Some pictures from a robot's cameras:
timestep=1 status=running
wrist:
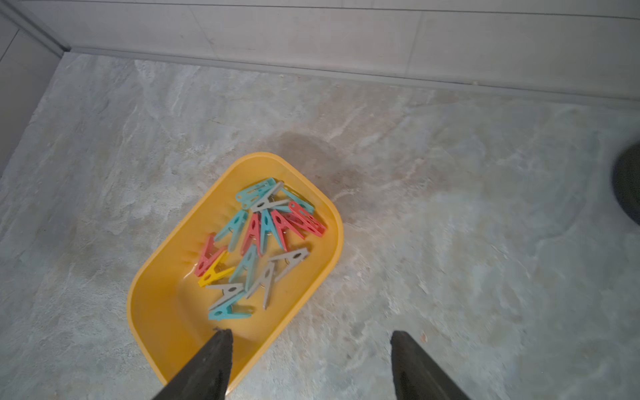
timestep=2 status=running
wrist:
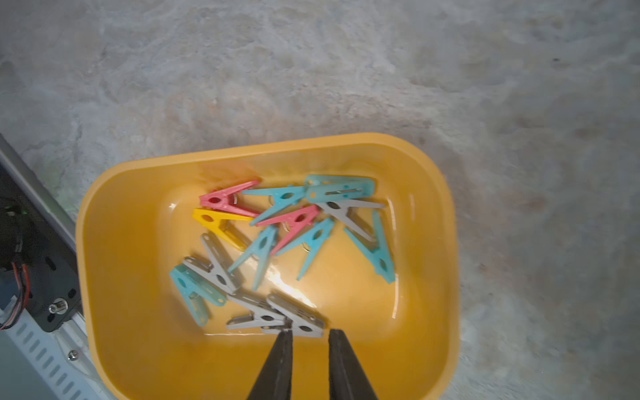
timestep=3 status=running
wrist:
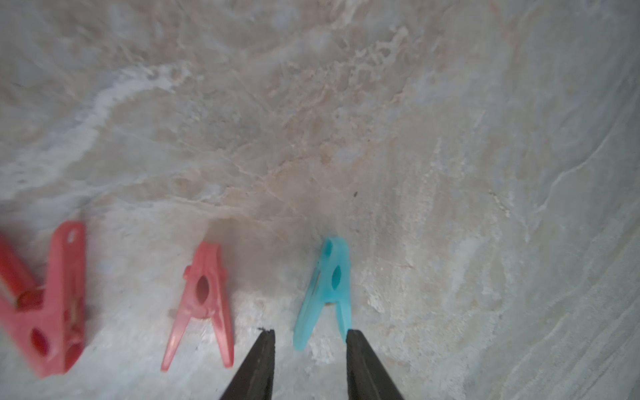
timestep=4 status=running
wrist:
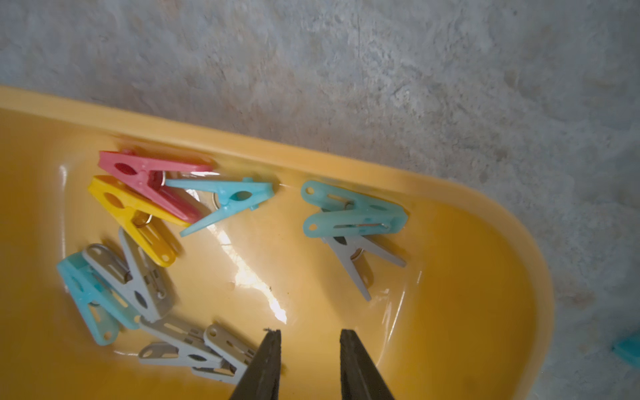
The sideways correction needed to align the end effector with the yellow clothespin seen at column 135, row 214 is ten centimetres left.
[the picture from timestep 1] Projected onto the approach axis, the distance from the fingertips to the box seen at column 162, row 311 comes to fifteen centimetres.
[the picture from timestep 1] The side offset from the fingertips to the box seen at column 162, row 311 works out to twenty centimetres left.
